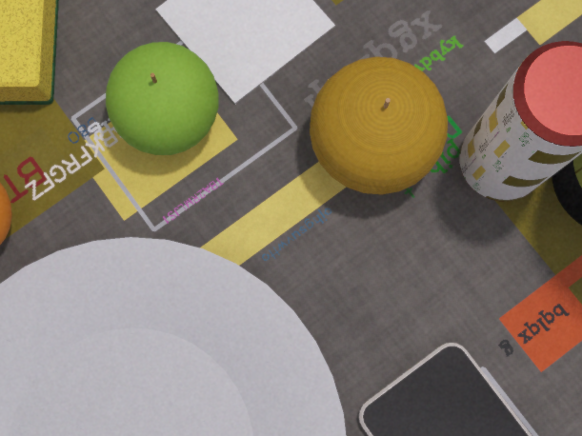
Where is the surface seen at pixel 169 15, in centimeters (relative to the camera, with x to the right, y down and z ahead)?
(-8.0, -13.3, 55.5)

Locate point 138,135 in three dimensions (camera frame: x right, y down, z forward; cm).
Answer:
(-8.9, -4.8, 49.2)

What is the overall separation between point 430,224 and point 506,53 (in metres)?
0.124

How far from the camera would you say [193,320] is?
1.679 feet

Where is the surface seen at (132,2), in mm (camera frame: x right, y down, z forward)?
(-105, -143, 559)

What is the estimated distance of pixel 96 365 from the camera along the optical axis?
510 millimetres

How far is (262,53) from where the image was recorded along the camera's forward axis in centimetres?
55.0

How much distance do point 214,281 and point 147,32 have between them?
17.3 cm

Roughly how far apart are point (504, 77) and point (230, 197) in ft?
0.631

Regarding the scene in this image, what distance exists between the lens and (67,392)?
0.506 m

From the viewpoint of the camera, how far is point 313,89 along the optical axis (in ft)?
1.801

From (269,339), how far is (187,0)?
0.229 meters

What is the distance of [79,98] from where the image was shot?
21.49 inches

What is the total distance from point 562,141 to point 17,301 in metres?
0.322

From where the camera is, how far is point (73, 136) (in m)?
0.541

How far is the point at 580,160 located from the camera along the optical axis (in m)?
0.489

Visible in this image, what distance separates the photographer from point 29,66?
1.676 feet
